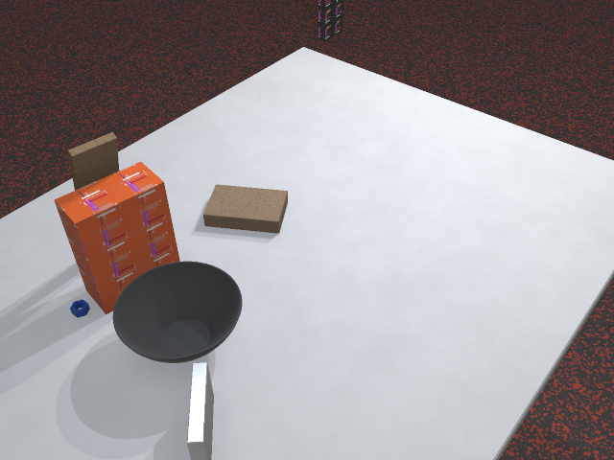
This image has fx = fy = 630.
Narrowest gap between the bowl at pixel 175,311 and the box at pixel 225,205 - 137 mm
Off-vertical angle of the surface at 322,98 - 90 degrees
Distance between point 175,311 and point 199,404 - 179 mm
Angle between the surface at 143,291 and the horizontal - 59 degrees
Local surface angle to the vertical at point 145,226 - 0 degrees
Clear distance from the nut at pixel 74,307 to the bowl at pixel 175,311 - 80 mm
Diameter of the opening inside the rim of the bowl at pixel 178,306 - 141 mm
